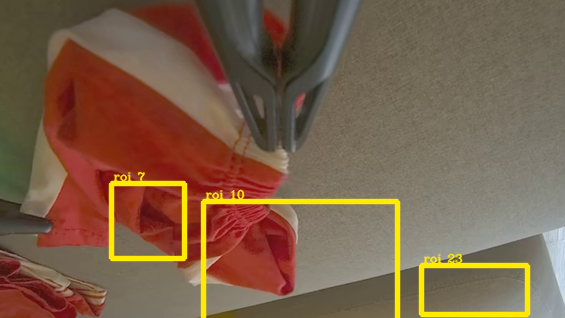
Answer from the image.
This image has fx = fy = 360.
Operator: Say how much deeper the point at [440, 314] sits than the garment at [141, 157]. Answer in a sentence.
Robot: The point at [440, 314] is farther by 41.8 centimetres.
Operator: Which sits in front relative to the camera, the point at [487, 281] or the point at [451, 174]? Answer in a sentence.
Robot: The point at [451, 174] is the nearer one.
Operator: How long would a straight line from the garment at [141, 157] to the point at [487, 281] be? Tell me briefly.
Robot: Estimated: 52.9 centimetres.
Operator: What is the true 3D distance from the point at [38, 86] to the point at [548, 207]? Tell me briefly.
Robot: Around 37.4 centimetres.
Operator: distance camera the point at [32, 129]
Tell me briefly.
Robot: Somewhere near 23.6 centimetres.
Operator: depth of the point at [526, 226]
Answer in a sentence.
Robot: The camera is 30.8 centimetres from the point at [526, 226].
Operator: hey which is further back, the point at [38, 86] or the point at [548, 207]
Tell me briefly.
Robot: Farther: the point at [548, 207]
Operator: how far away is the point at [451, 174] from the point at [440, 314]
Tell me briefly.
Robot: ~37.9 centimetres
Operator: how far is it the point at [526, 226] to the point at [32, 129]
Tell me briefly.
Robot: Estimated: 39.3 centimetres.
